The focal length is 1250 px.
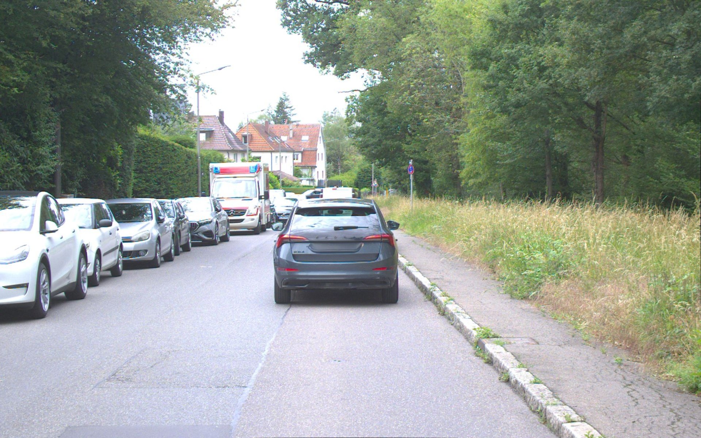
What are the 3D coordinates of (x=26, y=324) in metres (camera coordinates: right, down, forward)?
(-3.85, 1.31, 14.99)

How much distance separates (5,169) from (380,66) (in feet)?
133

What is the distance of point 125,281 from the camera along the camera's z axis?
22152mm

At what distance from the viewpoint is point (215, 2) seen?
109 feet

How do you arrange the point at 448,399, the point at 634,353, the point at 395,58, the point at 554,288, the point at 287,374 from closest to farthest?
the point at 448,399, the point at 287,374, the point at 634,353, the point at 554,288, the point at 395,58

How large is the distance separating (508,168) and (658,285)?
37.3 metres

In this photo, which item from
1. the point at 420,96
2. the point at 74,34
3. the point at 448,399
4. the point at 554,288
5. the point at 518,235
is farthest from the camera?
the point at 420,96

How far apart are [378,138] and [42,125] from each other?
158 feet

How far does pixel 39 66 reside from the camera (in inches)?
1086

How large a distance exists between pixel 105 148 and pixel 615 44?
55.3 ft

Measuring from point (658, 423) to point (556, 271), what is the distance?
855 cm

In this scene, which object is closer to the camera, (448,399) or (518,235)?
(448,399)

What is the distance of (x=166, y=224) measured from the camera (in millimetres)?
26392

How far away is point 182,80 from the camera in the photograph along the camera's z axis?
37.5 metres

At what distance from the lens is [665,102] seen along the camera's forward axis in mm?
21665

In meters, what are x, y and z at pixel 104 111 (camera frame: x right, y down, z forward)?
(-6.09, -2.57, 31.22)

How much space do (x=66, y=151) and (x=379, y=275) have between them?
57.9ft

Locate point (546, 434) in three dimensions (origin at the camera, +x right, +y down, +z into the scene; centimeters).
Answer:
(127, 140, 802)

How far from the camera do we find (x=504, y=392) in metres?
9.68

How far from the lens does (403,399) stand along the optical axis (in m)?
9.33

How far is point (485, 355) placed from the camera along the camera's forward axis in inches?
462

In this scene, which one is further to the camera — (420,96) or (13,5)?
(420,96)

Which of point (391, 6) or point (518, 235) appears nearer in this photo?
point (518, 235)
